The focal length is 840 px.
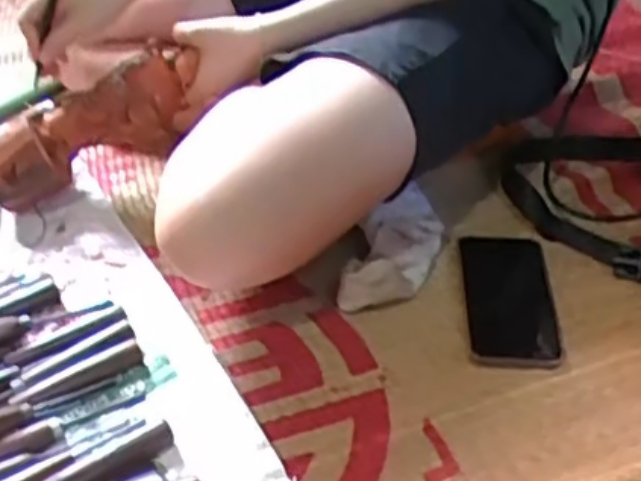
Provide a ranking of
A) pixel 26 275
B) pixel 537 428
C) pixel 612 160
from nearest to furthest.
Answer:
pixel 537 428 → pixel 26 275 → pixel 612 160

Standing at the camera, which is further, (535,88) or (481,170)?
(481,170)

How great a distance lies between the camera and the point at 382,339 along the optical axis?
70.3cm

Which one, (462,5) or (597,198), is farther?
(597,198)

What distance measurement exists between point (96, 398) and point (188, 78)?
0.328m

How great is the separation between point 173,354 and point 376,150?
9.44 inches

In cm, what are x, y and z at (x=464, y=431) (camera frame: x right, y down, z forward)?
(11.0, 14.6, 64.0)

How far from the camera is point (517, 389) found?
2.195ft

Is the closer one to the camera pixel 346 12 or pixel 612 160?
pixel 346 12

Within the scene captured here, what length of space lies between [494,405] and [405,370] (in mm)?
75

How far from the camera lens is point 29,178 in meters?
0.773

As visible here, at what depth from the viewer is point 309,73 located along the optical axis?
0.685 m

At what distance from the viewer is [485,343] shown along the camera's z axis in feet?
2.648

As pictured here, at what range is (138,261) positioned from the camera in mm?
773

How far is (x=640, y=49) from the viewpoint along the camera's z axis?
39.06 inches

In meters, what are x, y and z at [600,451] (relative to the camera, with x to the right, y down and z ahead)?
(0.210, 0.158, 0.632)

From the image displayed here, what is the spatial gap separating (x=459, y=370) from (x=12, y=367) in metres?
0.361

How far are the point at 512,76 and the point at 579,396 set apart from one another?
0.948ft

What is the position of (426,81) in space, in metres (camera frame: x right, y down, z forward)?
(0.086, -0.129, 0.689)

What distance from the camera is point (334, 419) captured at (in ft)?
2.126

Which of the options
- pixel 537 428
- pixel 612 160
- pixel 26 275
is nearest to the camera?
pixel 537 428

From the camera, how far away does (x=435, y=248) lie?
777mm

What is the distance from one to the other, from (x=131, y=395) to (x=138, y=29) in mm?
475
